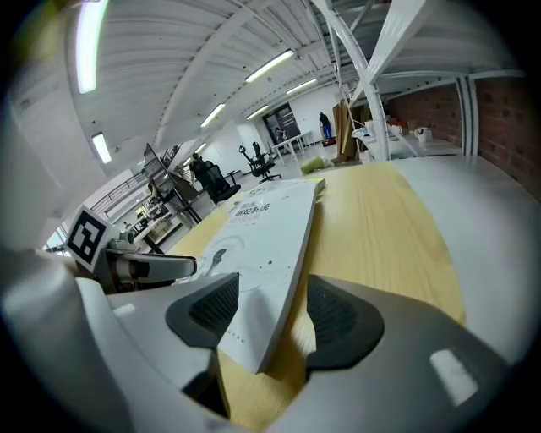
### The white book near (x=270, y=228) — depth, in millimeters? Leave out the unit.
155

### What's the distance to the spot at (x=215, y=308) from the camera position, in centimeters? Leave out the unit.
6.4

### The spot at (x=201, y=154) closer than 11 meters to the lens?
yep

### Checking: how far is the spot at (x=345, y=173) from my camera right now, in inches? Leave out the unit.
10.7

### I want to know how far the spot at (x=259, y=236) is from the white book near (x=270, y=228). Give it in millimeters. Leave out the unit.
16

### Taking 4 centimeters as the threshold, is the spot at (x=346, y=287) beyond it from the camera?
yep

